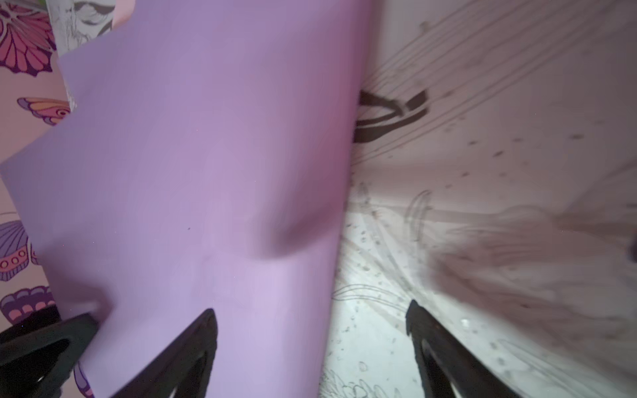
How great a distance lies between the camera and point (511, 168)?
0.083 metres

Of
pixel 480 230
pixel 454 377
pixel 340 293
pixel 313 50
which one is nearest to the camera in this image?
pixel 454 377

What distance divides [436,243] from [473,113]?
53 mm

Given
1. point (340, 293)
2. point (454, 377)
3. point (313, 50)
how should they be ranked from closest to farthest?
point (454, 377), point (313, 50), point (340, 293)

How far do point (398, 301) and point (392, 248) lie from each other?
27 millimetres

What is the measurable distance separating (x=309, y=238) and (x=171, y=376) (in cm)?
8.4

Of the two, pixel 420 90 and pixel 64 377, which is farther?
pixel 64 377

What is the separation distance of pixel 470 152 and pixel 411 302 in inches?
2.70

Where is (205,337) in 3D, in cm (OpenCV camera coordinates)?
(-4.1, 5.1, 8.5)

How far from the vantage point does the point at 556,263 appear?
80mm

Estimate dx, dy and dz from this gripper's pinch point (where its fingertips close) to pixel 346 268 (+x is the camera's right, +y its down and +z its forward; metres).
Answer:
(0.021, -0.009, 0.037)

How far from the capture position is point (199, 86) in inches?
4.93

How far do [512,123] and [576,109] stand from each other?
1.5 centimetres

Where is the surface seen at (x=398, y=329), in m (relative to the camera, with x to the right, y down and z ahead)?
(0.046, 0.068, 0.119)

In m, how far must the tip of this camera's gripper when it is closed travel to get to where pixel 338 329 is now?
0.060

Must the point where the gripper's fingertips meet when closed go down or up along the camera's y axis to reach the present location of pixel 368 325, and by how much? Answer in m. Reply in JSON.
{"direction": "down", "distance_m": 0.021}

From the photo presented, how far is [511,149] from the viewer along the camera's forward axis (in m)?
0.082

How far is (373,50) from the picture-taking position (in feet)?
0.337

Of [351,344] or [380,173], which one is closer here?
[380,173]

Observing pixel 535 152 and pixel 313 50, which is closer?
pixel 535 152

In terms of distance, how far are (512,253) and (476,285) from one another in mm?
19

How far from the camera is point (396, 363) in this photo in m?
0.123

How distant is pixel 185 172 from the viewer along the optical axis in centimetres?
13.4

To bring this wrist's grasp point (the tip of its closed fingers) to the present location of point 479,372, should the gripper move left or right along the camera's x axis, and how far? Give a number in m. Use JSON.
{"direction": "right", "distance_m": 0.047}

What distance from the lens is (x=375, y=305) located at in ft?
0.408

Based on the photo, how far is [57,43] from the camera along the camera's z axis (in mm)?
424

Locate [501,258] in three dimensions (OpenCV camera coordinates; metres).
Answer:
(0.075, 0.024, 0.089)
